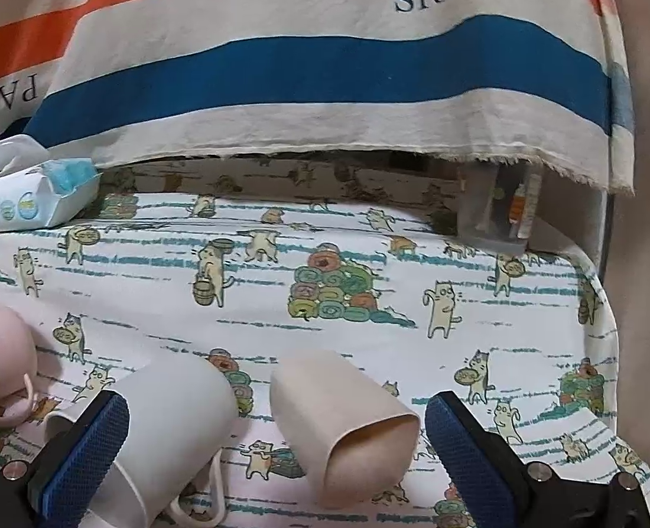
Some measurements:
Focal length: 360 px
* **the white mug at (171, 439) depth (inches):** 7
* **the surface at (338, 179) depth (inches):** 17
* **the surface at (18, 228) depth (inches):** 10
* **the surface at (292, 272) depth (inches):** 12
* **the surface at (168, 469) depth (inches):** 6
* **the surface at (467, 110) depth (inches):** 10
